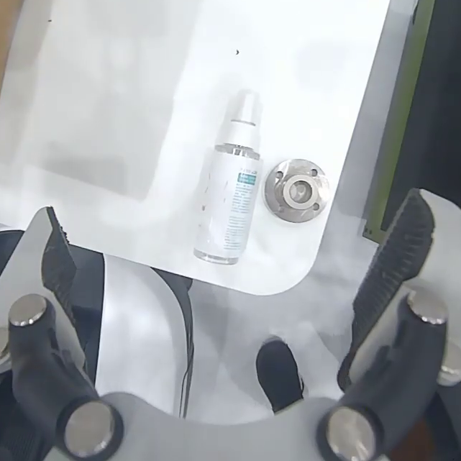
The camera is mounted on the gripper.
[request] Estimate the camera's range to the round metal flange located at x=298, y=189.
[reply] 30.8cm
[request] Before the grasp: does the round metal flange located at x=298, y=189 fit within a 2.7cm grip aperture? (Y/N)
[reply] N
